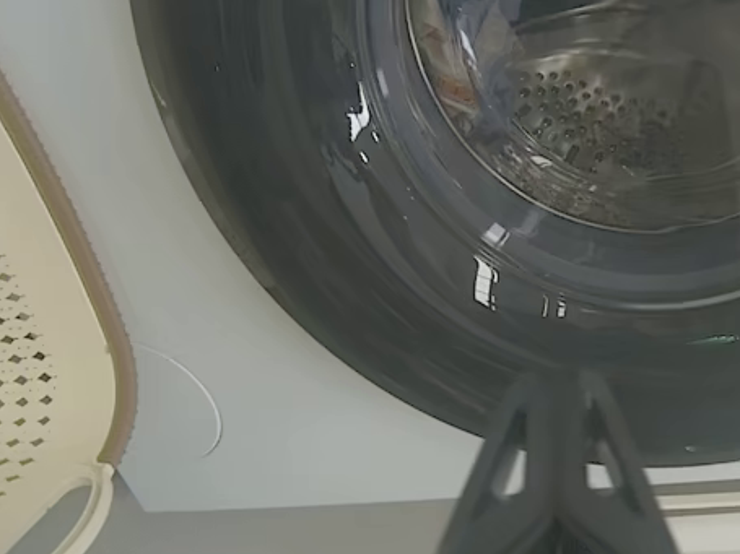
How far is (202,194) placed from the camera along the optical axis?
0.439 metres

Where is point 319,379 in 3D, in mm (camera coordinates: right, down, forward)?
(-29, 67, 537)

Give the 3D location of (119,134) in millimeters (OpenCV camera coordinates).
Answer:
(-135, -80, 483)

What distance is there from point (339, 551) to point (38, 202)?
610 mm

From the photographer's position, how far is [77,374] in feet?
1.653

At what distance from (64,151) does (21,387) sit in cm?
13.7

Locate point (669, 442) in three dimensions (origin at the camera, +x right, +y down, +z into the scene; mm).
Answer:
(168, 96, 428)

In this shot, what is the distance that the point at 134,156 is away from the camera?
1.602 feet

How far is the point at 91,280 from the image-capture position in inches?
19.27

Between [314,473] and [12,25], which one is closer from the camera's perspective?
[12,25]

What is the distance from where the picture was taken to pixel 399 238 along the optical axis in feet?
1.448

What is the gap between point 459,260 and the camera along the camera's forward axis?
454 millimetres

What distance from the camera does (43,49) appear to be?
1.540 feet

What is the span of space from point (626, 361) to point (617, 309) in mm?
30

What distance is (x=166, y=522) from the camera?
0.720 metres

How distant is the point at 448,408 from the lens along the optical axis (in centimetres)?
46.2

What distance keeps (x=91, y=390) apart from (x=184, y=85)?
0.193 metres

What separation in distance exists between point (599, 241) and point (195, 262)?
9.59 inches

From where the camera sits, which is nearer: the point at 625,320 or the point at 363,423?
the point at 625,320

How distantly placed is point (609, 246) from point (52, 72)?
0.321m

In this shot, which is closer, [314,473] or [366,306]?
[366,306]
